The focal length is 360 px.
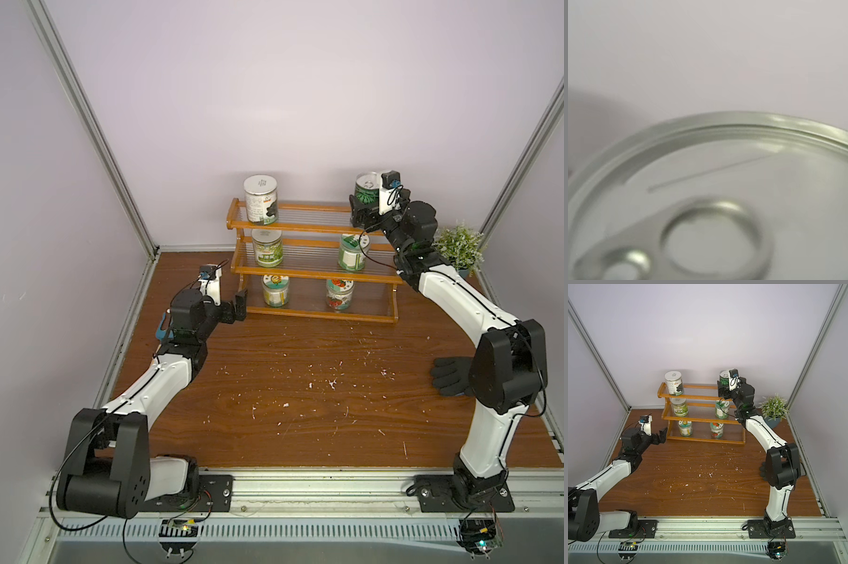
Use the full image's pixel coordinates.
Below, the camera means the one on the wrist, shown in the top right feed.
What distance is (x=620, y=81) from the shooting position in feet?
1.157

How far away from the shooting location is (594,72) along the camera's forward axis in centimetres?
36.4

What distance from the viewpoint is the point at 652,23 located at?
31.1 cm

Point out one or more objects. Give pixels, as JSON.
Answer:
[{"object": "tall watermelon-print metal tin", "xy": [771, 266]}]

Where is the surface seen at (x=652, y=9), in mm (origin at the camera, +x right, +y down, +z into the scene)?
(-45, -103, 306)

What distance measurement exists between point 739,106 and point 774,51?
5.5cm

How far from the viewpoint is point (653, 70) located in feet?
1.080

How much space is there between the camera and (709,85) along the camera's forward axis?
1.010 ft

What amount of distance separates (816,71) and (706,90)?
0.319 ft

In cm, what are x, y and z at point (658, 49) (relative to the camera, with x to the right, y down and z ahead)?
(-4.0, -7.5, 31.8)

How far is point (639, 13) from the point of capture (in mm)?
313

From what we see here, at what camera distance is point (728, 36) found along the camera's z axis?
0.282 meters

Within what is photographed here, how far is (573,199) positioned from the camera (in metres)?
0.102
